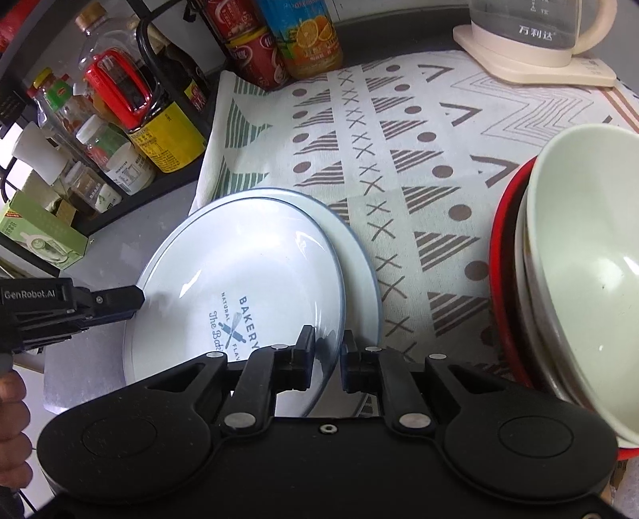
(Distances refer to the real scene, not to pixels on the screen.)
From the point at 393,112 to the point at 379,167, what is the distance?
3.10 inches

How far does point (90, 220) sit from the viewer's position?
0.350m

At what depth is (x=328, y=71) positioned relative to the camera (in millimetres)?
328

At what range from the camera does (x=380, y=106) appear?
0.905 ft

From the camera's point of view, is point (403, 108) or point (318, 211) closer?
point (318, 211)

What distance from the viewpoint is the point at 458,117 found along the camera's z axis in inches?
9.50

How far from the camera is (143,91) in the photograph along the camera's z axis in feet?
0.721

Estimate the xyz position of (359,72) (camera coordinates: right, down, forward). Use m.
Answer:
(0.039, -0.236, 0.311)

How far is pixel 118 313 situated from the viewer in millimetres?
179

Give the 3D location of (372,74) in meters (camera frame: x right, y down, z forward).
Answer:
(0.054, -0.229, 0.304)

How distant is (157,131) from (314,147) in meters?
0.166

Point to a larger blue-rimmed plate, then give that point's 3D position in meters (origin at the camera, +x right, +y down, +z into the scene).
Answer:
[359,255], at (0.016, -0.004, 0.148)

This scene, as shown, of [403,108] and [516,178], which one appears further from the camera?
[403,108]

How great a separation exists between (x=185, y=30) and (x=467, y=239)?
42.9 centimetres

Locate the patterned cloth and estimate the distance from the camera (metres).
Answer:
[399,140], 0.247 metres

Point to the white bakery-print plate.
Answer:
(239,272)

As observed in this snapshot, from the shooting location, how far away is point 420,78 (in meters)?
0.278

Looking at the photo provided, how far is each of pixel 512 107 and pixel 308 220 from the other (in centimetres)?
25.2

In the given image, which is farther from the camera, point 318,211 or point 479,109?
point 479,109

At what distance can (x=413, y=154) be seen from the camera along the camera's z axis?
0.236m
